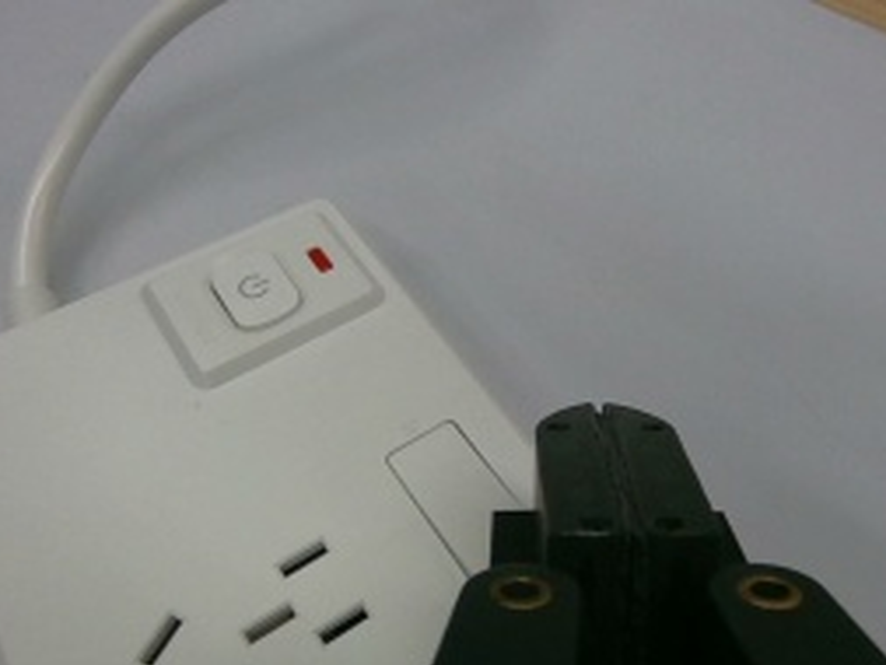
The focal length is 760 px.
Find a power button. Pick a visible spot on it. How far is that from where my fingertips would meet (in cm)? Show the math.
Where the fingertips would meet: pixel (591, 463), depth ≈ 11.2 cm
Power button: pixel (253, 295), depth ≈ 14.1 cm
Ahead = object depth - fingertip depth = 14.1 - 11.2 = 2.9 cm
Right of the fingertips ≈ -6.0 cm
Down from the fingertips ≈ -2.9 cm
Distance = √(ahead² + right² + down²) = √(2.9² + (-6.0)² + (-2.9)²) = 7.3 cm
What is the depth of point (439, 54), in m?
0.224
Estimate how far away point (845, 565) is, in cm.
15.0
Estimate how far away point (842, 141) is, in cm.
21.5
